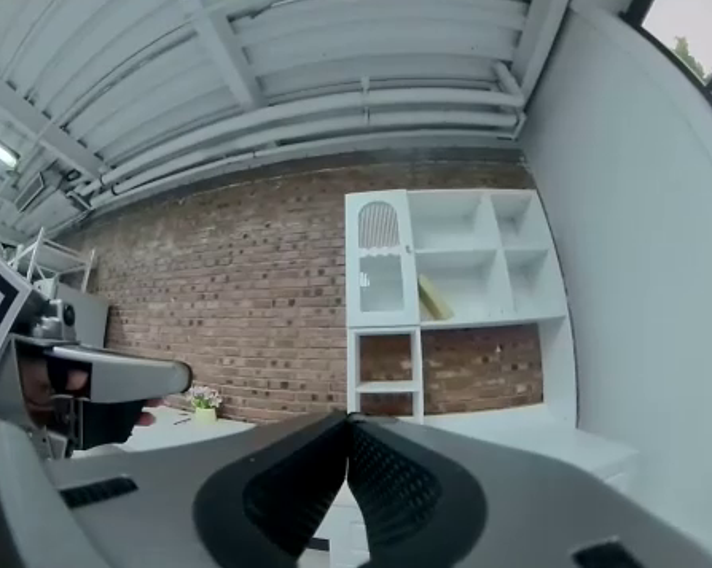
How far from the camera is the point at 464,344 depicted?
47.89 inches

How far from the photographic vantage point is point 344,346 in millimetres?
1282

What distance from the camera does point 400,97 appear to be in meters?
1.20

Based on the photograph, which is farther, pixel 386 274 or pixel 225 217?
pixel 225 217

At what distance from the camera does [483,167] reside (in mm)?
1509

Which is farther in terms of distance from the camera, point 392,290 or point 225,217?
point 225,217

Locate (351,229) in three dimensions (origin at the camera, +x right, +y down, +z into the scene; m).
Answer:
(-0.022, -0.253, 1.106)

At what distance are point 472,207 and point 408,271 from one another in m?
0.58

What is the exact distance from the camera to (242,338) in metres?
1.36

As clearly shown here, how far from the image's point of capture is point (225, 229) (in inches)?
62.63

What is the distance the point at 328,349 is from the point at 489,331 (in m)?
0.90

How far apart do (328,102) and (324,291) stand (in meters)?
1.13

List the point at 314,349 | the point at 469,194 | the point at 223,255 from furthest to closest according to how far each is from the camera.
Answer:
the point at 223,255 → the point at 314,349 → the point at 469,194

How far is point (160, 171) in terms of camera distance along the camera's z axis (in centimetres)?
154.2

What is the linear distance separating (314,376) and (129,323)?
1.65 m

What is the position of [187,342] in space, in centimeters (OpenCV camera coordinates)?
(-114.2, 39.3, 138.7)

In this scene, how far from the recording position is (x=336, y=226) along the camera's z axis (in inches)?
58.75

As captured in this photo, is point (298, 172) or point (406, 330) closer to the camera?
point (406, 330)

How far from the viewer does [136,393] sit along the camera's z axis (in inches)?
4.68

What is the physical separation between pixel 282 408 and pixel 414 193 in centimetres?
134.6

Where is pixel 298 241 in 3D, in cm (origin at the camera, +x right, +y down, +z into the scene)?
(-36.4, -27.6, 149.3)

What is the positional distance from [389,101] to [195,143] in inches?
57.12

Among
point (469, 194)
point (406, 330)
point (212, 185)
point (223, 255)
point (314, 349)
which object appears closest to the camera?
point (406, 330)
